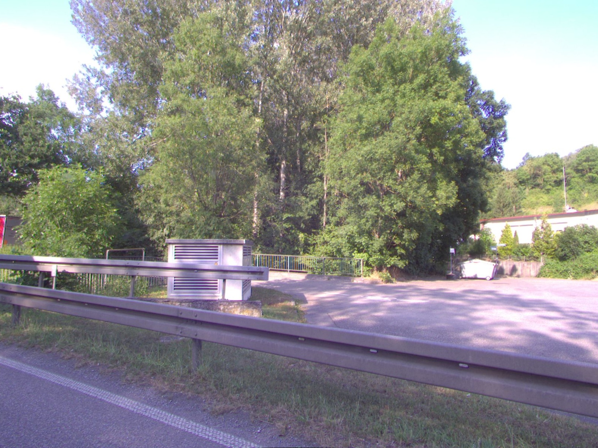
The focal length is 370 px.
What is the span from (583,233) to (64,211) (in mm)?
46907

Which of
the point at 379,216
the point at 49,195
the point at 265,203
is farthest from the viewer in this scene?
the point at 379,216

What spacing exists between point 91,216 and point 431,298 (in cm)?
1402

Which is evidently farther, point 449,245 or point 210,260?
point 449,245

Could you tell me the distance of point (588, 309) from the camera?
1241 centimetres

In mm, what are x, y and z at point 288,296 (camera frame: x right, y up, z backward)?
(-377, -2464, -12838)

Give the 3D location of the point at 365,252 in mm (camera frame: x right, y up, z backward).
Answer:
(4061, -1703, -22390)

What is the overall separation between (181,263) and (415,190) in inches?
518

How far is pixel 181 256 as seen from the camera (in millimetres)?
9879

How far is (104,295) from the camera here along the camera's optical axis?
26.9ft

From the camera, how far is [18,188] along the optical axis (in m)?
20.5

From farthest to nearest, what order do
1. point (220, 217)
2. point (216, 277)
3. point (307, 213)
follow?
point (307, 213) → point (220, 217) → point (216, 277)

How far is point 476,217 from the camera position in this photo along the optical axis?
26.1 metres

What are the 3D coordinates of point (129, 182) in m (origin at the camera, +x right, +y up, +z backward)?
(-14.78, 3.49, -31.95)

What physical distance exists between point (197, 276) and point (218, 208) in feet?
17.9

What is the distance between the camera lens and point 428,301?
1369 cm

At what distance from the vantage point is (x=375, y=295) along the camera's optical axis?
49.7ft

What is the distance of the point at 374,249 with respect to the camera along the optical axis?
67.2 feet

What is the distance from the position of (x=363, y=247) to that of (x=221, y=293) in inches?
504

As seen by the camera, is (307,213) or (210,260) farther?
(307,213)

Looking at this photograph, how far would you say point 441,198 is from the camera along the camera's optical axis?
19267 millimetres

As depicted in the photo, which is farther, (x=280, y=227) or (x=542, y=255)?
(x=542, y=255)

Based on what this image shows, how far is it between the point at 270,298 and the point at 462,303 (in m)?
6.94
